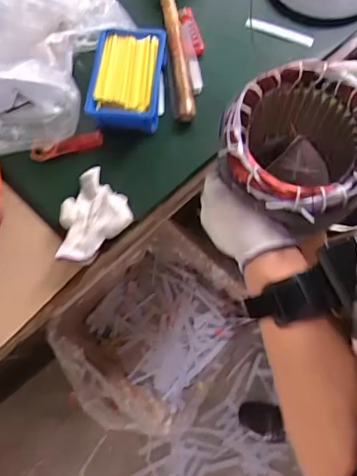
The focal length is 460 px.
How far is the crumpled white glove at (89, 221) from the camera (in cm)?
61.0
